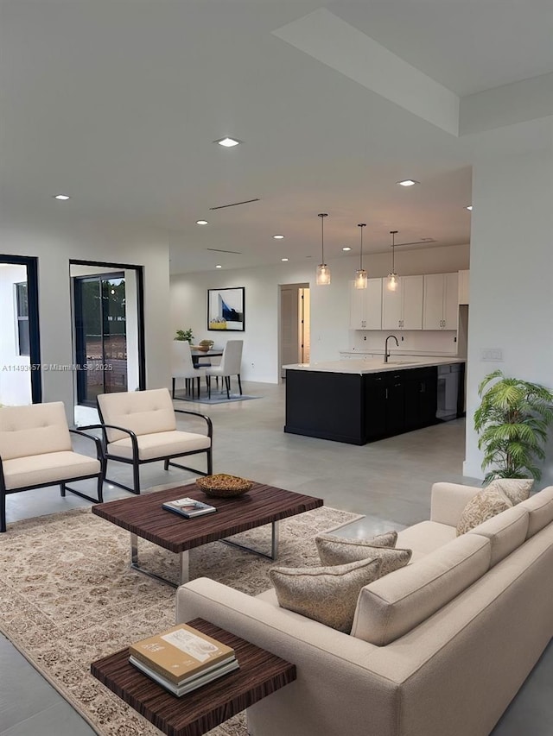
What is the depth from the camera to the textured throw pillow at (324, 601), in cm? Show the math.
Opposite edges: (269, 577), (379, 568)
Actual span across the line of sight ≈ 32.7 cm
Span in the image = sqrt((379 - 269)^2 + (577 - 568)^2) = 110 px
Focal length ≈ 590 px
Depth = focal length * actual span / span in the image = 590 * 32.7 / 110 = 175.4 cm
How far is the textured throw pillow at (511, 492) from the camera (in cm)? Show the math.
Opposite edges: (486, 487), (532, 488)
Actual span across the line of sight ≈ 21.1 cm
Span in the image = sqrt((532 - 486)^2 + (488 - 487)^2) = 46 px
Depth = focal length * actual span / span in the image = 590 * 21.1 / 46 = 270.6 cm
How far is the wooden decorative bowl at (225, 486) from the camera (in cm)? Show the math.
Opposite edges: (197, 484), (253, 484)
Actual span across the line of sight ≈ 33.5 cm
Span in the image = 253 - 197 = 56 px
Depth = focal length * actual span / span in the image = 590 * 33.5 / 56 = 352.9 cm
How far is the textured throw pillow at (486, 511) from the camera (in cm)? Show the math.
Opposite edges: (456, 534), (511, 503)
Actual span across the line of sight ≈ 26.9 cm
Span in the image = sqrt((511 - 456)^2 + (534 - 503)^2) = 63 px
Depth = focal length * actual span / span in the image = 590 * 26.9 / 63 = 251.9 cm
